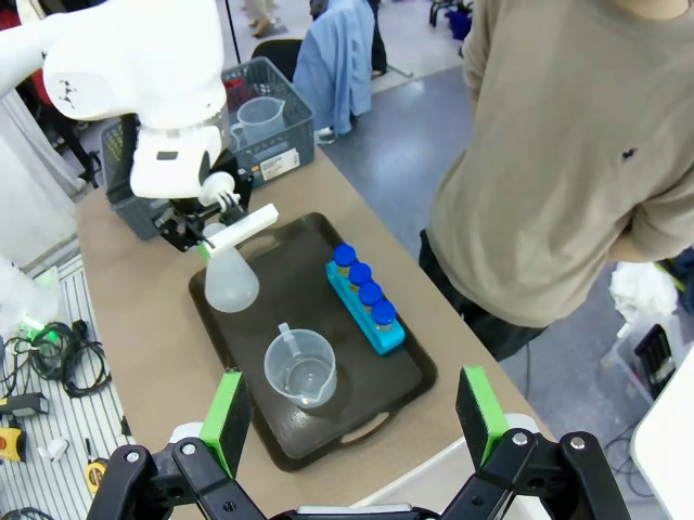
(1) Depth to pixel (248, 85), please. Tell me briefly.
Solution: Looks like 36 inches.
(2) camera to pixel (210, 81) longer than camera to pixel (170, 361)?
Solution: no
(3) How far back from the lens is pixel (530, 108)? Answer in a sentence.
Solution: I'd say 17 inches.
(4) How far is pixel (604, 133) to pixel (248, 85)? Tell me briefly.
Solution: Roughly 33 inches.
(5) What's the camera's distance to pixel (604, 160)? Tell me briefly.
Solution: About 15 inches.
